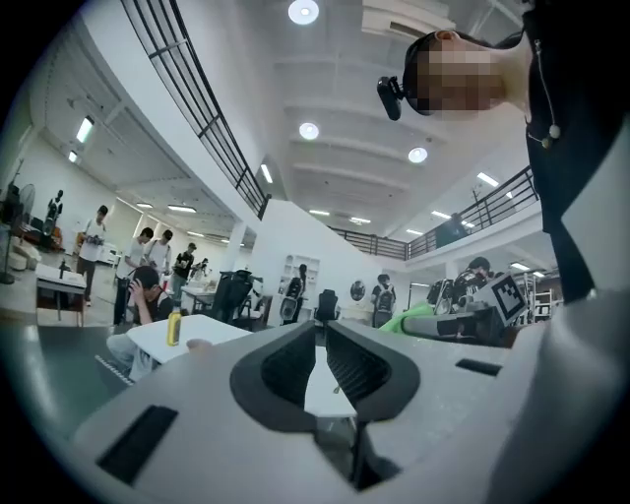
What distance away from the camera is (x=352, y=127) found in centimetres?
380.6

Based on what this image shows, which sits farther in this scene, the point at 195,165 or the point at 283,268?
the point at 283,268

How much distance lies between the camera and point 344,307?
3.545 metres

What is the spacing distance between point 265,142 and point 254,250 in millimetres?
3147

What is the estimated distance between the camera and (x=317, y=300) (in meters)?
3.662

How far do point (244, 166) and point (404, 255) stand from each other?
6414mm

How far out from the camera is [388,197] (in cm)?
619.6

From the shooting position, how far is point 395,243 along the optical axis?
5857 millimetres

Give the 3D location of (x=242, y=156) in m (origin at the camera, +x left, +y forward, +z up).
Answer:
(1.637, 2.812, 2.075)

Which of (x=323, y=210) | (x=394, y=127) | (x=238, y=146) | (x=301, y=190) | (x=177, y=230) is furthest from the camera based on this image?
(x=323, y=210)

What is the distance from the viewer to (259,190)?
4093 millimetres

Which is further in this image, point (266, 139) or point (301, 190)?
point (301, 190)

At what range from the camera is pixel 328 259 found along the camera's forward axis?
158.55 inches

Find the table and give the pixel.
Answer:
(197, 336)

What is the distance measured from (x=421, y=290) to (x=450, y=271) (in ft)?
10.160

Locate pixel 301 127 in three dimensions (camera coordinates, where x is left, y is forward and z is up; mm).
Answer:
(366, 3193, 3123)

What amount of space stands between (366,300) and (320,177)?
5.132 m

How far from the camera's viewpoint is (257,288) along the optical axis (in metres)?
3.394
